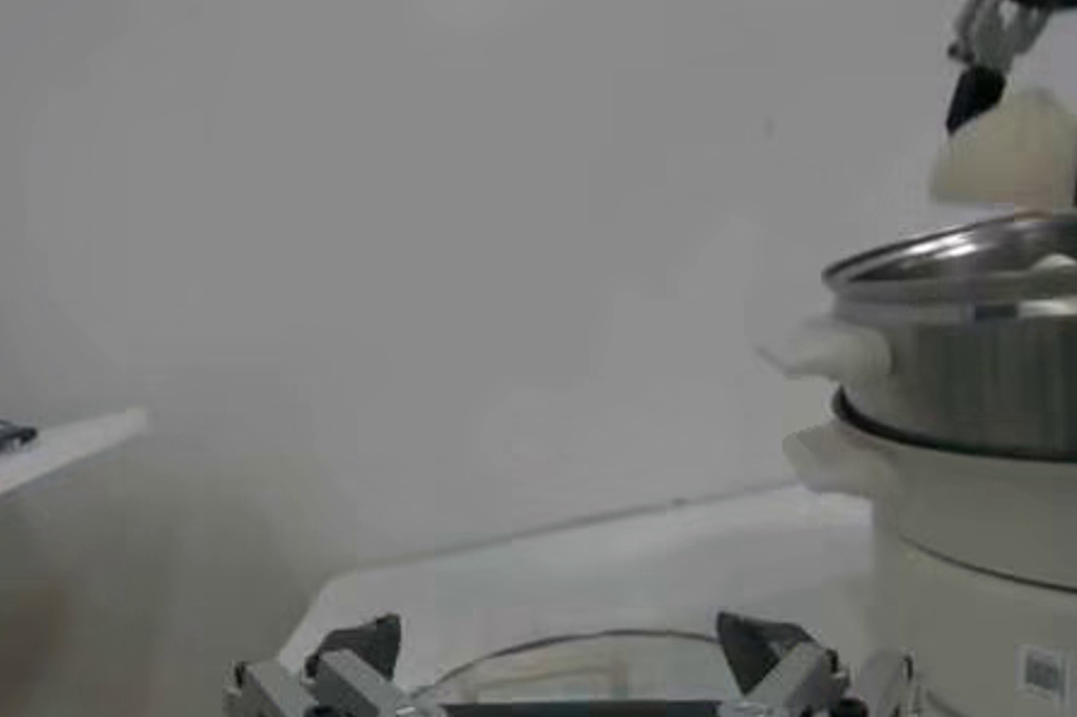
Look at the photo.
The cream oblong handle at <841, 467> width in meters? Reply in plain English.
About 0.030 m across.
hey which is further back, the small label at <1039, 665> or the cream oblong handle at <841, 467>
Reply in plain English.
The cream oblong handle, I'd say.
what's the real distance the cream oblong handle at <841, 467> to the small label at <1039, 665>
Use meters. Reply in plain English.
0.119 m or so.
